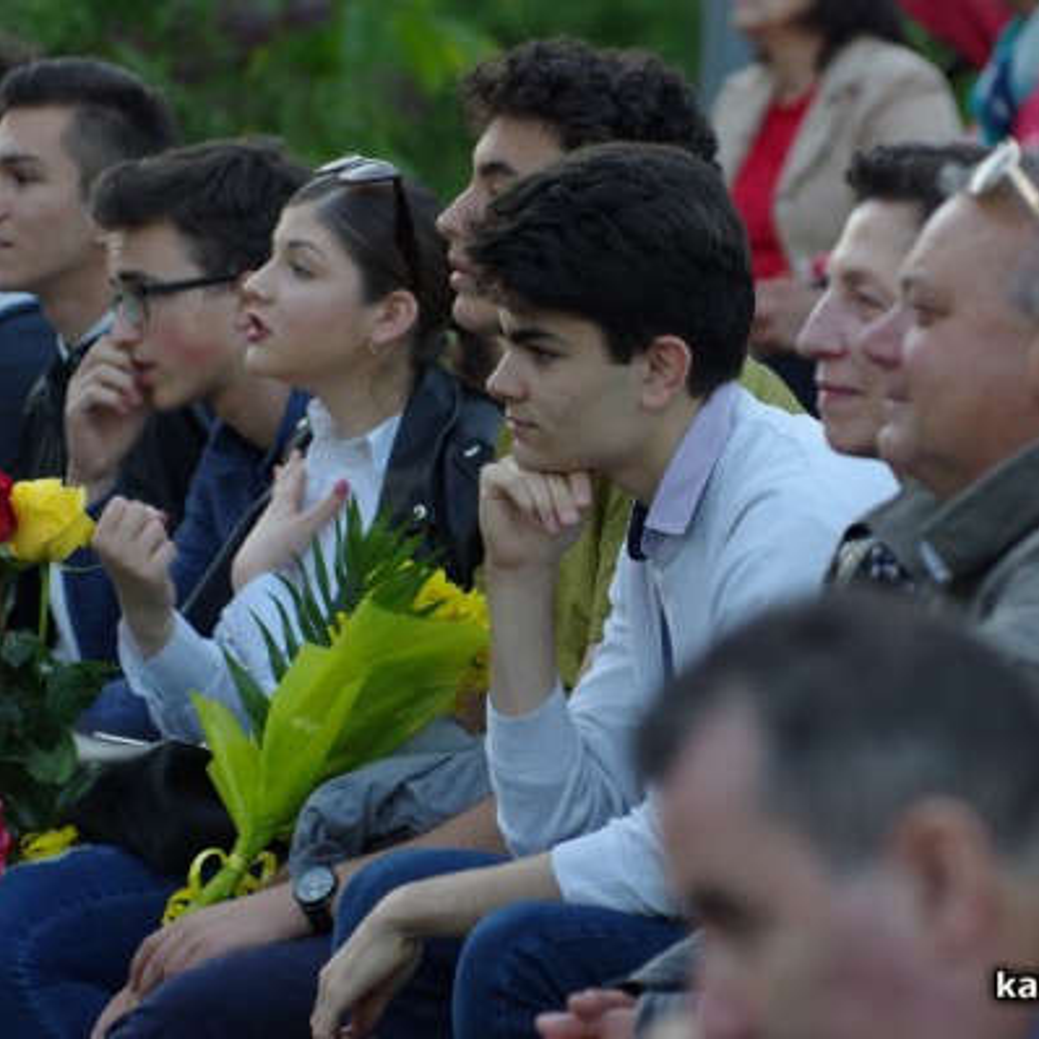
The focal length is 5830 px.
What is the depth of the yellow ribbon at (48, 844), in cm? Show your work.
Edges: (19, 852), (79, 836)
Real size ≈ 11.0 cm
Size in the image = √((79 - 19)² + (852 - 836)²) = 62 px
Distance = focal length · real size / size in the image = 5830 · 11.0 / 62 = 1034.4 cm
